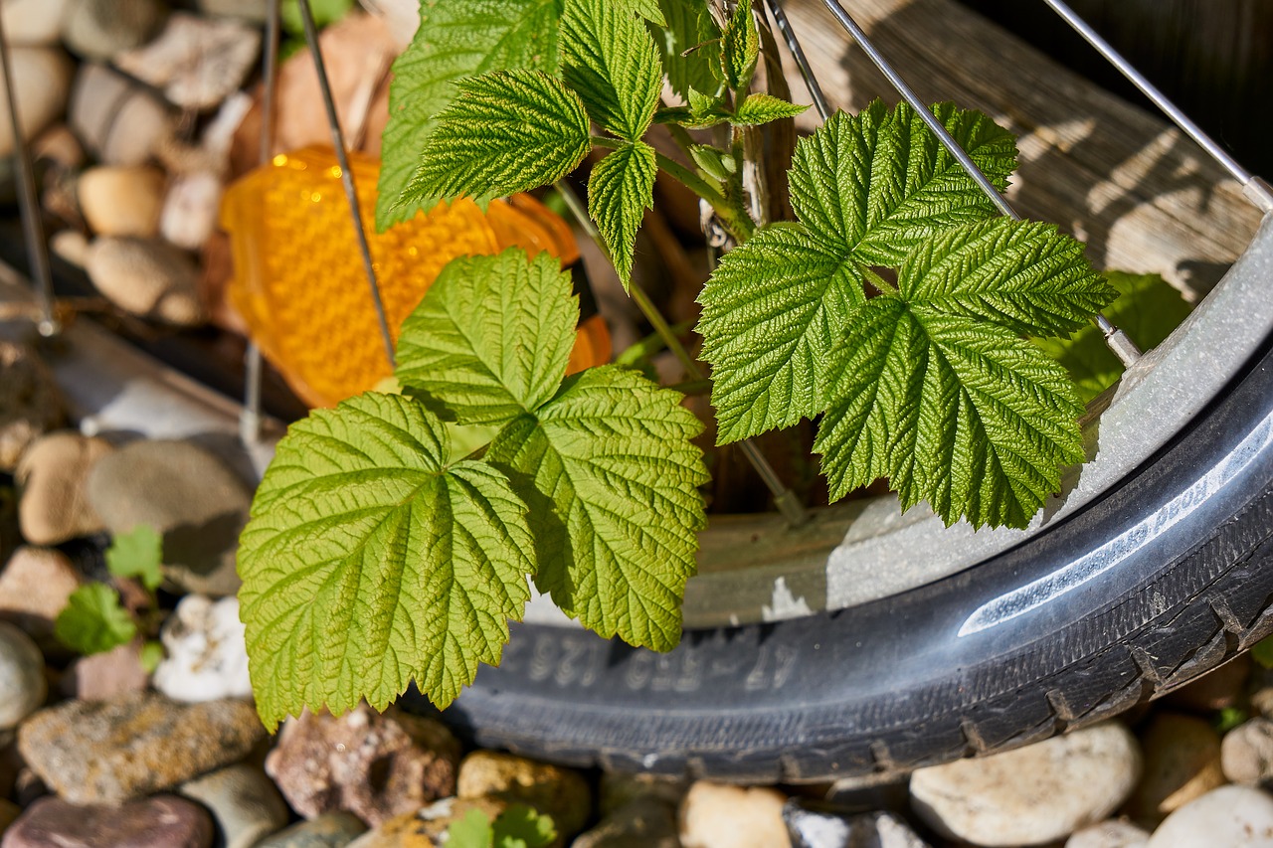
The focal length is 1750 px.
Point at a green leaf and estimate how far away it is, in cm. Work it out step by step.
Location: (376, 563)
Edges: (272, 729), (432, 416)
Span in the image = sqrt((432 - 272)**2 + (729 - 416)**2) = 352 px
Actual span ~ 6.2 cm
Depth = focal length * actual span / span in the image = 1750 * 6.2 / 352 = 30.8 cm
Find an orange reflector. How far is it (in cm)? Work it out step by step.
Location: (332, 281)
Edges: (237, 266), (577, 258)
Span in the image = sqrt((577 - 237)**2 + (266 - 258)**2) = 340 px
Actual span ~ 7.5 cm
Depth = focal length * actual span / span in the image = 1750 * 7.5 / 340 = 38.6 cm
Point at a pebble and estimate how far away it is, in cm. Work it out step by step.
Location: (132, 744)
Edges: (23, 757), (263, 731)
Span in the image = sqrt((263 - 23)**2 + (757 - 731)**2) = 241 px
Actual span ~ 5.4 cm
Depth = focal length * actual span / span in the image = 1750 * 5.4 / 241 = 39.2 cm
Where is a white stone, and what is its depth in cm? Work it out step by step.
Location: (204, 652)
Edges: (200, 701), (208, 597)
Span in the image = sqrt((208 - 200)**2 + (701 - 597)**2) = 104 px
Actual span ~ 2.4 cm
Depth = focal length * actual span / span in the image = 1750 * 2.4 / 104 = 40.4 cm
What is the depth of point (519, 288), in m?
0.32
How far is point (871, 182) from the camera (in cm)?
29.8
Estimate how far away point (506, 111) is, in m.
0.30
